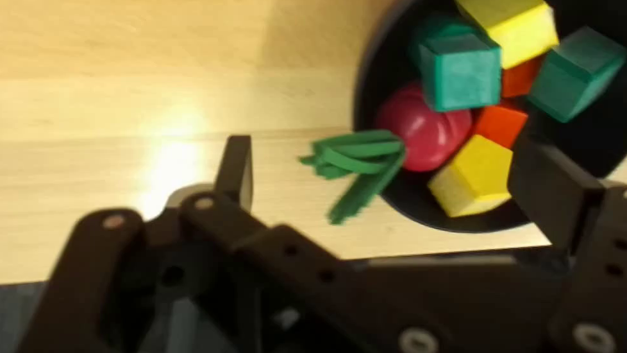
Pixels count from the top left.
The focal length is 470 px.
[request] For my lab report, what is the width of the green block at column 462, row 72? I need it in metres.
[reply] It measures about 0.039 m.
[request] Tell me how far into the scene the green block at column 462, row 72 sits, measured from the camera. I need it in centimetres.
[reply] The green block at column 462, row 72 sits about 24.0 cm away.
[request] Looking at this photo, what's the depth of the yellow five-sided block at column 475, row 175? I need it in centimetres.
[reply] 27.3 cm.
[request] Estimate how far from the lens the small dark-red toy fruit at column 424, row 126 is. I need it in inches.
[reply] The depth is 10.6 in.
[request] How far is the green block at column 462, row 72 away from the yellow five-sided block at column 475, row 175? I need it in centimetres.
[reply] It's about 6.7 cm.
